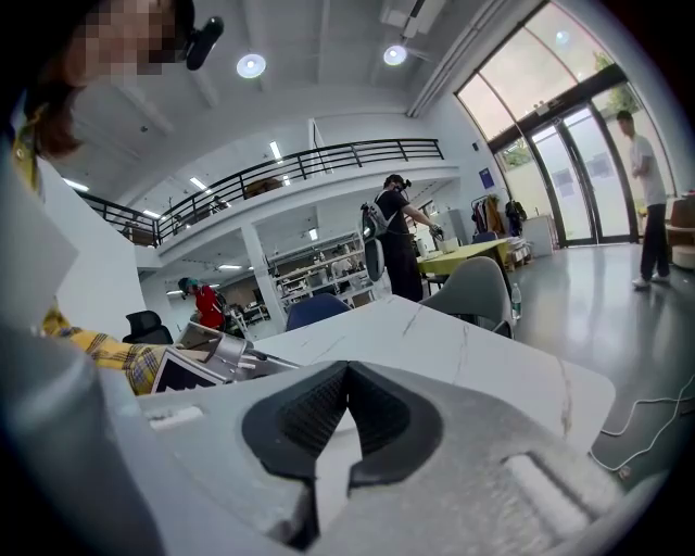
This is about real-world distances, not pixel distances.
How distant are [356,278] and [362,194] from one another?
1.842 meters

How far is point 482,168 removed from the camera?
2.695 m

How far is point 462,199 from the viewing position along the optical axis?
11.874ft

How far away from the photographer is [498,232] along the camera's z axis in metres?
2.681

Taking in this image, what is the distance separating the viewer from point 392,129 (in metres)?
3.400

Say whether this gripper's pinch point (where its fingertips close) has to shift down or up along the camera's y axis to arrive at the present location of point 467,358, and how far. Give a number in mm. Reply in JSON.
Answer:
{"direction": "down", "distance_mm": 64}

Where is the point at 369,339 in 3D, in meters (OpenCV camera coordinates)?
(0.048, 0.142, 0.381)

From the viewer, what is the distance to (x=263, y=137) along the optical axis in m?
3.570

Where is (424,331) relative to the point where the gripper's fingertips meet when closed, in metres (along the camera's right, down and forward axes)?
(0.165, 0.057, 0.219)

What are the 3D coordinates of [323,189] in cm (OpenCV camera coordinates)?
(-51.6, -174.2, 288.7)

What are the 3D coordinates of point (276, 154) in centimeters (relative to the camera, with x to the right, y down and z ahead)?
(-246.8, -421.6, 443.9)

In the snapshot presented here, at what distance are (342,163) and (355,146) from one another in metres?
0.610

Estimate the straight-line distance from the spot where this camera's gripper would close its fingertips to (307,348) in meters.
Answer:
0.373

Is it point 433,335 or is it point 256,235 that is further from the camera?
point 256,235

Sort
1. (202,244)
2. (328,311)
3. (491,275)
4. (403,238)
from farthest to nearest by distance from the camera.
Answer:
(202,244) → (403,238) → (328,311) → (491,275)

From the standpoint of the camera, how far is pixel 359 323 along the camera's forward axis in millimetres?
503

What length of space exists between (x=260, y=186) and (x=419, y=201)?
503.5 centimetres

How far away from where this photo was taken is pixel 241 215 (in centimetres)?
261.4

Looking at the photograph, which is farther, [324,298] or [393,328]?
[324,298]

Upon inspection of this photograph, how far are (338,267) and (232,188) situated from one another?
291.2cm

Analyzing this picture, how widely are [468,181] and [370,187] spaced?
8.542 ft

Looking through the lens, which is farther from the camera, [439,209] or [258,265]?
[439,209]

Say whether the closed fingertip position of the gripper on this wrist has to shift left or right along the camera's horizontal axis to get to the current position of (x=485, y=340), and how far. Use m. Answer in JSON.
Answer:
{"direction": "right", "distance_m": 0.230}

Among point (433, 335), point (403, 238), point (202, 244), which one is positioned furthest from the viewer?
point (202, 244)

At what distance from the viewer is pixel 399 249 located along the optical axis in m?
1.402

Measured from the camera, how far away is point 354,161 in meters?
3.221

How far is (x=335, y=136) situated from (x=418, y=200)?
3.529 meters
